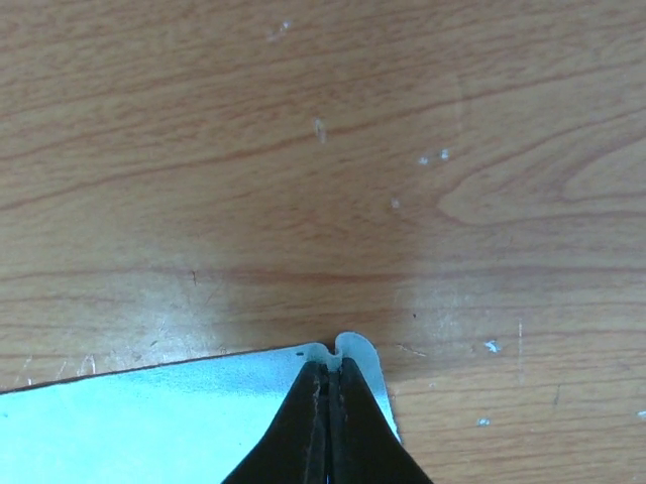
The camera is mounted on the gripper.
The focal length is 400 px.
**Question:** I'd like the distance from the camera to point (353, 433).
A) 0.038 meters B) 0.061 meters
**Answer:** B

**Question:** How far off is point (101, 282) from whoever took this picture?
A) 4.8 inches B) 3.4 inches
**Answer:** B

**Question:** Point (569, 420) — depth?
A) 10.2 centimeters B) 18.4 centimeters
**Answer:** A

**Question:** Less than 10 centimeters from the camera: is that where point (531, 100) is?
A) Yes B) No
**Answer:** A

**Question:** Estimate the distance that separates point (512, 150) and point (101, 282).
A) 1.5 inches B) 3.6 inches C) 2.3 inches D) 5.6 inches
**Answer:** B

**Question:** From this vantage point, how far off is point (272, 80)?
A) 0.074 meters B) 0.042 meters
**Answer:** A

